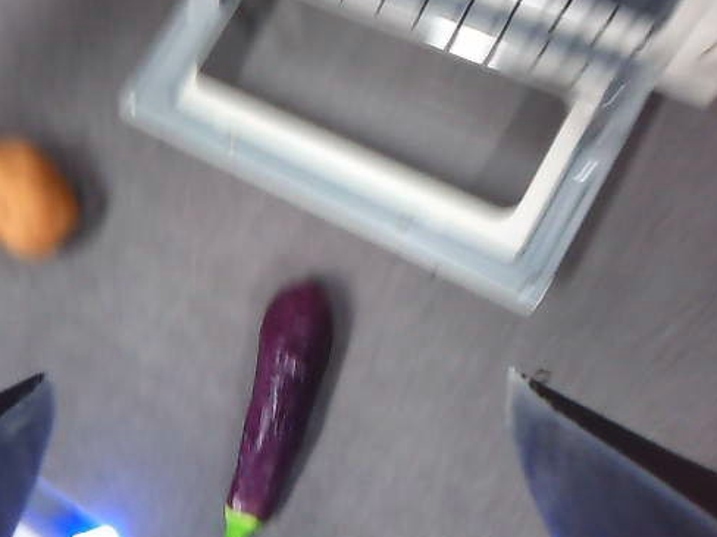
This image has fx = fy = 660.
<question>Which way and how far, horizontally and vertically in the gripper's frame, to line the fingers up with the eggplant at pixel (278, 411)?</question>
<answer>left: 0.006 m / down: 0.152 m</answer>
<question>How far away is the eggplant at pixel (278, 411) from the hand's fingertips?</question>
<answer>around 0.267 m</answer>
